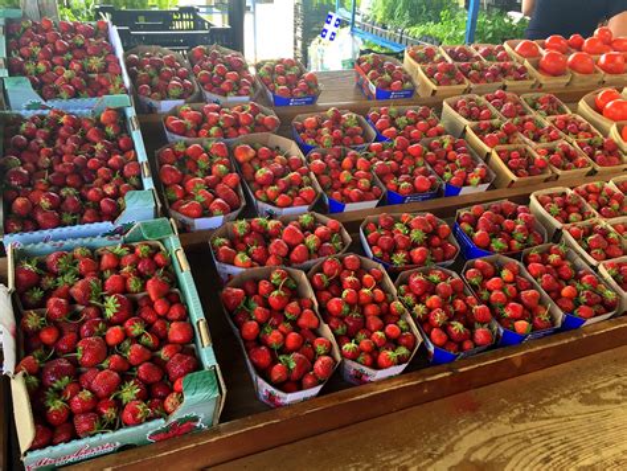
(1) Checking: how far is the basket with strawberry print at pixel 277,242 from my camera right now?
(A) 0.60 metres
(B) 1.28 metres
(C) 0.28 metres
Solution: (B) 1.28 metres
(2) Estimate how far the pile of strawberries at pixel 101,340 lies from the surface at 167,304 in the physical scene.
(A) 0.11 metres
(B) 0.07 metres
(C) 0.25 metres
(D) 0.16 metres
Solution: (A) 0.11 metres
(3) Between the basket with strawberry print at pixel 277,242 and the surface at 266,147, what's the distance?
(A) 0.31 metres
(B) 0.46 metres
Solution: (A) 0.31 metres
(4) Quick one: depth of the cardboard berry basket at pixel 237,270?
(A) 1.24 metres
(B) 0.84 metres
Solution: (A) 1.24 metres
